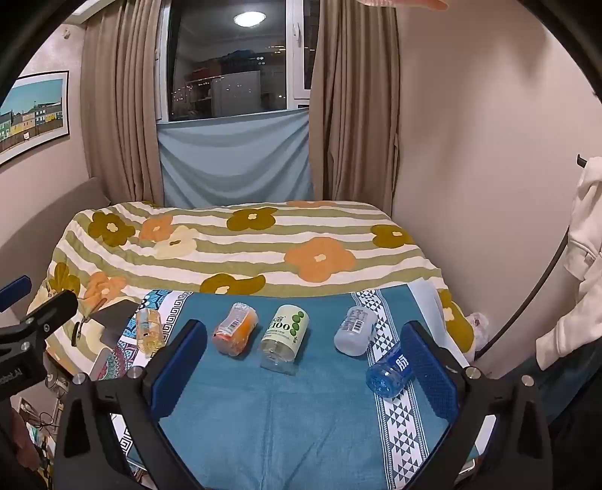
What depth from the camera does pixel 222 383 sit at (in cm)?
33.3

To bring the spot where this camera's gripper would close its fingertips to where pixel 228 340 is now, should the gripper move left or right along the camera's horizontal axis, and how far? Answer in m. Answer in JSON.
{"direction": "left", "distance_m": 0.123}

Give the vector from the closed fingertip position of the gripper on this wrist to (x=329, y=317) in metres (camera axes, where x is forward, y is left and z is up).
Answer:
(0.332, -0.055, -0.085)

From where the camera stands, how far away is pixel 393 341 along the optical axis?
401 millimetres

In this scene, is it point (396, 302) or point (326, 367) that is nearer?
point (326, 367)

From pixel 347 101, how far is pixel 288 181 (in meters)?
0.687

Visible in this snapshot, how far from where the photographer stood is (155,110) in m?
1.116

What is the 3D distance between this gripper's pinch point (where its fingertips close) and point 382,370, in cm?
24.4

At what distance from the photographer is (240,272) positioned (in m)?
0.868

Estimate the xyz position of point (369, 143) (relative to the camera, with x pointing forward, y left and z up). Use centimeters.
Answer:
(133.5, -44.0, 74.2)

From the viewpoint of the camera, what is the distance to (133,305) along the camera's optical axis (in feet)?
2.194

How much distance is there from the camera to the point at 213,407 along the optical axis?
29.5 cm

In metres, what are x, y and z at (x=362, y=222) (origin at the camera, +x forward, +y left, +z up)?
(1.185, -0.318, 0.184)

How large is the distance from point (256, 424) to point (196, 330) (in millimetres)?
281

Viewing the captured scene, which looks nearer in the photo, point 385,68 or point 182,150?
point 385,68

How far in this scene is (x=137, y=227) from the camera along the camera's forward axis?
112.4cm

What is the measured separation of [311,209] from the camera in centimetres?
126.4

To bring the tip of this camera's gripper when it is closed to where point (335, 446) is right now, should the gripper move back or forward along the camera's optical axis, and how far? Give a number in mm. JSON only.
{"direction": "forward", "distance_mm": 119}

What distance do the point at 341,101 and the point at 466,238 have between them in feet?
3.394

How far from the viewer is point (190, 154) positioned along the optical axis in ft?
4.476

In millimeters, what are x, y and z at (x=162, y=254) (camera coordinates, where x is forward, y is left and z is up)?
(956, 659, 14)

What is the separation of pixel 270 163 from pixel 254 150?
14.5 cm

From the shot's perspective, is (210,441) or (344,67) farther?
(344,67)

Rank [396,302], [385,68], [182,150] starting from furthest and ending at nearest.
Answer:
[182,150], [385,68], [396,302]

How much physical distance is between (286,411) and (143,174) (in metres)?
1.655

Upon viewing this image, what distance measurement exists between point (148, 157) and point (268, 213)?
38.42 inches

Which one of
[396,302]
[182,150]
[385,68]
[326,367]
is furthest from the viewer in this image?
[182,150]
